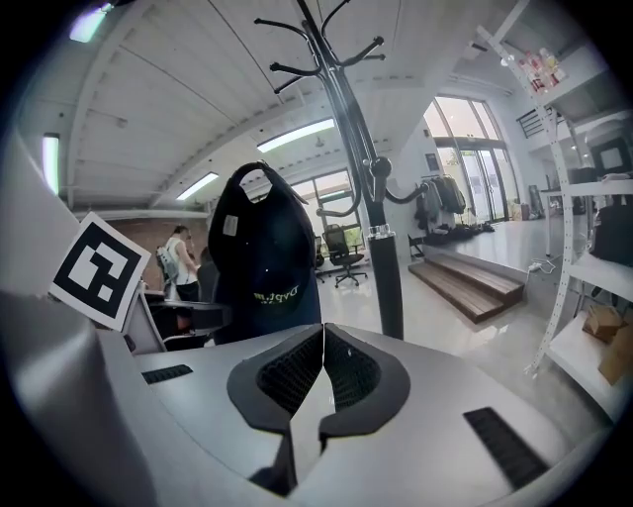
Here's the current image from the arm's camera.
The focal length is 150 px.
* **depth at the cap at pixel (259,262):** 0.20 meters.
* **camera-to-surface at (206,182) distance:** 2.20 meters.
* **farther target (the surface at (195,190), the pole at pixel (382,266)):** The surface at (195,190).
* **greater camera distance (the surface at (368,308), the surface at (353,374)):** The surface at (368,308).
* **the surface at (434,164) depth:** 2.71 meters.
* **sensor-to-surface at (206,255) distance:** 0.99 meters.
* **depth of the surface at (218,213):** 0.17 meters.
